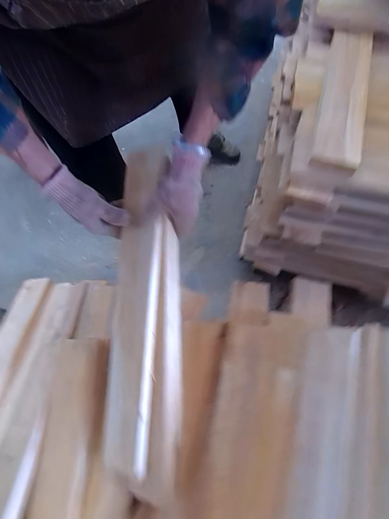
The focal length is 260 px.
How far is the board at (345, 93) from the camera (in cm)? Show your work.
Edges: (349, 33), (335, 167)
Real span ≈ 23.5 cm
Apparent span = √((349 − 335)² + (167 − 33)²) = 135 px
Depth = focal length × real span / apparent span = 260 × 23.5 / 135 = 45.3 cm
